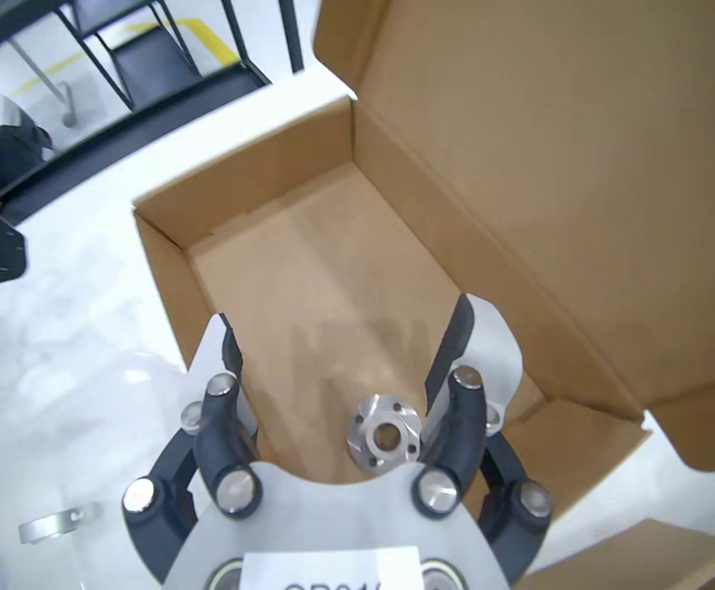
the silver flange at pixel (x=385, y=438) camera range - 0.192 metres
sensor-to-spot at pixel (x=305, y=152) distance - 0.241 metres
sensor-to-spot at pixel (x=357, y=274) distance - 0.236 metres
